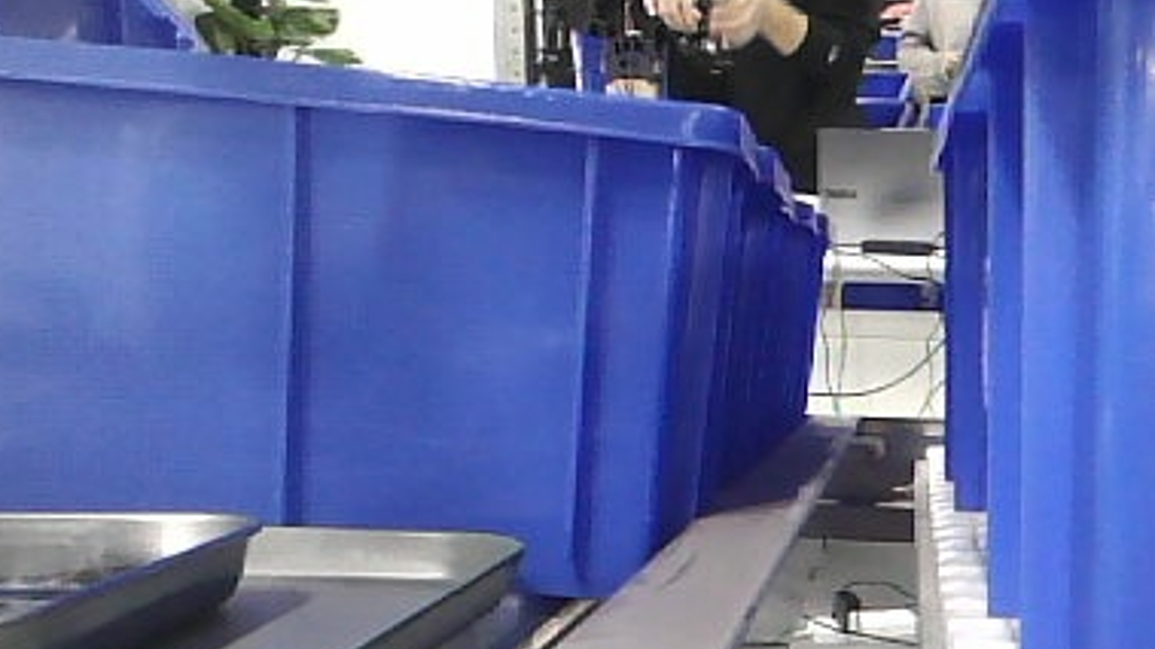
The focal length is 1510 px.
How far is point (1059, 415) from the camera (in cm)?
31.8
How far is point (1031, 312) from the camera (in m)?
0.320
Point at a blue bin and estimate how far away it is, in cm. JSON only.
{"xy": [321, 303], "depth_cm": 52.9}
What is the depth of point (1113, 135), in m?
0.254
